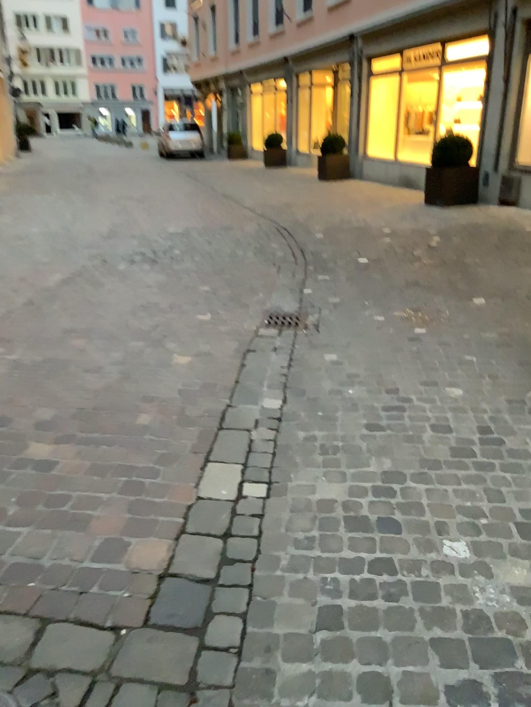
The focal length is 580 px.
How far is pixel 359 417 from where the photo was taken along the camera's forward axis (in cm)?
277

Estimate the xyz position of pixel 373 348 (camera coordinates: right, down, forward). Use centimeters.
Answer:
(68, 1, 363)

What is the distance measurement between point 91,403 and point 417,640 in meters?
1.93

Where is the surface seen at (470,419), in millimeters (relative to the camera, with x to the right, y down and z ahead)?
(960, 346, 2717)

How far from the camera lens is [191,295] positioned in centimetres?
460

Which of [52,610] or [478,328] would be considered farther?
[478,328]

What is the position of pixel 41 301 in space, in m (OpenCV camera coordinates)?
(-1.67, -0.34, 4.38)

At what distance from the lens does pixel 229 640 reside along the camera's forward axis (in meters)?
1.54

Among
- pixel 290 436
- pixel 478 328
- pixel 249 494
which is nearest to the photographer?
pixel 249 494

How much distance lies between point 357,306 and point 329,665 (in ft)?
10.4

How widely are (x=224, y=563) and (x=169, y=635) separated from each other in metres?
0.33

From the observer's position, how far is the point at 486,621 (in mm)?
1563

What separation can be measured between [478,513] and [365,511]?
0.39 metres

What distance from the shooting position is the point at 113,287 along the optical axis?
4.70 m

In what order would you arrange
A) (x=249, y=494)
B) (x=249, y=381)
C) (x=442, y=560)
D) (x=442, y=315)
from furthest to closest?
(x=442, y=315)
(x=249, y=381)
(x=249, y=494)
(x=442, y=560)

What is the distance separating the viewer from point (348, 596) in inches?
65.9

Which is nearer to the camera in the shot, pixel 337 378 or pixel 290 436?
pixel 290 436

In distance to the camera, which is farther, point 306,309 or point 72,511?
point 306,309

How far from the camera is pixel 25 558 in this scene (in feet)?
5.96

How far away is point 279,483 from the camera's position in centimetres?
226

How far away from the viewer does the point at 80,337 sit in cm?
378

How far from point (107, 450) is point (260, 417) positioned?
73cm

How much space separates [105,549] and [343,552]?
0.76m
